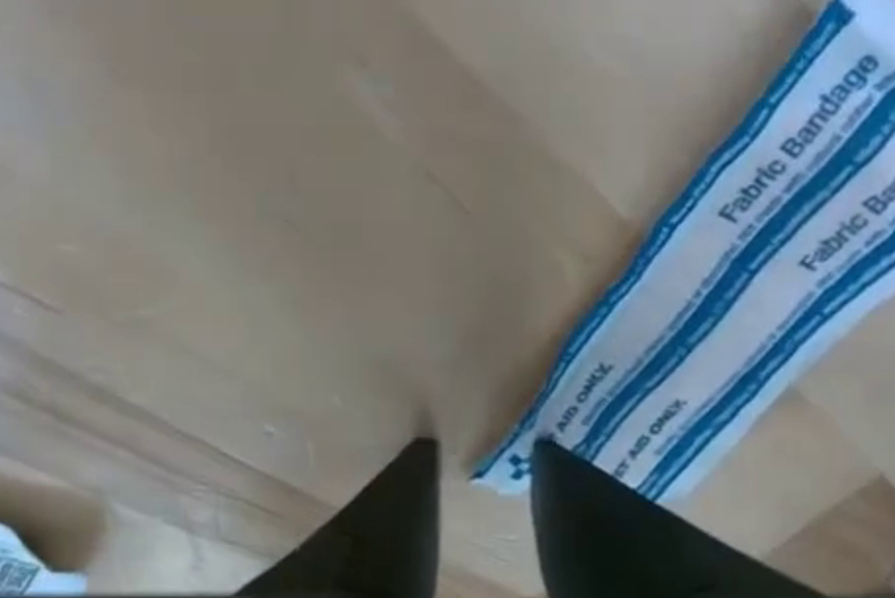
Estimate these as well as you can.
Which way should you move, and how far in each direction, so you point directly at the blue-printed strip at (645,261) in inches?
Right 0.7 in / up 1.5 in.
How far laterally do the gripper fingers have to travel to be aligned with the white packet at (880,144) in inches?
Right 1.8 in.
